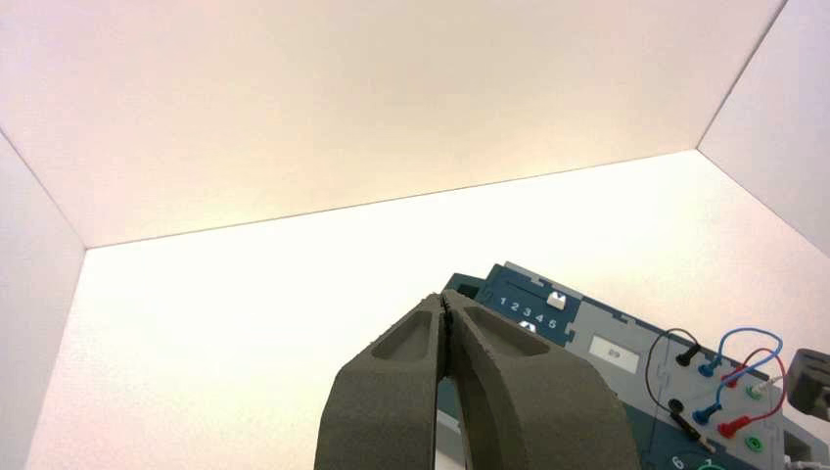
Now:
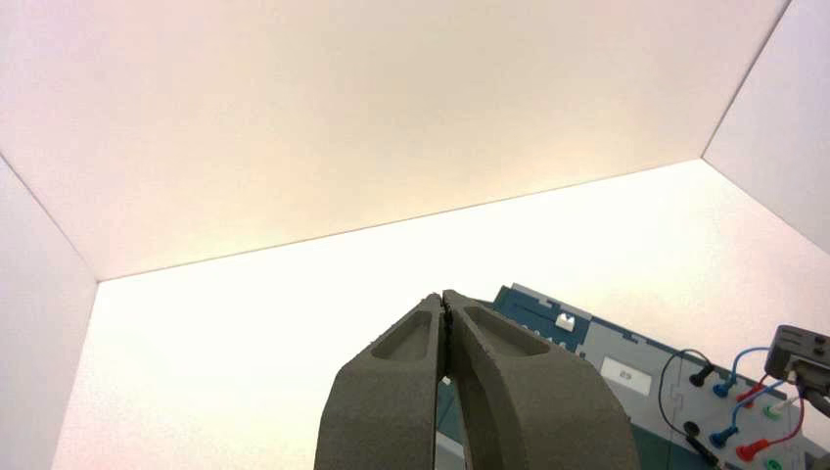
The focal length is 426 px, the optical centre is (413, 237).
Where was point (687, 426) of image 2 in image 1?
[672, 403]
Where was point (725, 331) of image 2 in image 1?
[712, 312]
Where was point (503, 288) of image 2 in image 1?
[496, 266]
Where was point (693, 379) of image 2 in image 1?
[679, 359]
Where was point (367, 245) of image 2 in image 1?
[361, 222]
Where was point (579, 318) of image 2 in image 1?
[571, 297]
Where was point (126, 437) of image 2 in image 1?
[114, 403]
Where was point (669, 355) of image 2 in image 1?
[657, 335]
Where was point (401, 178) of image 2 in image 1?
[397, 156]
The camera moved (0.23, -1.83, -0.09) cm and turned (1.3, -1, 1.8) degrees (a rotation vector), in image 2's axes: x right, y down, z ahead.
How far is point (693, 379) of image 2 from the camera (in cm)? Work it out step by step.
Match in image 1: (679, 359)
Lens distortion: small
Corrected for the turn = (679, 359) rotated by (-1.3, 1, -1.8) degrees = (695, 362)
Shift in y = 362 - 379 = -17 px
Pixels from centre = 362 - 237 = 125 px
Depth = (focal length * move down - pixels from centre * move ahead) / shift = (426 * (-1.83) - 125 * (-0.09)) / (-17) = (-779.58 - (-11.25)) / (-17) = -768.33 / (-17) = 45.2 cm
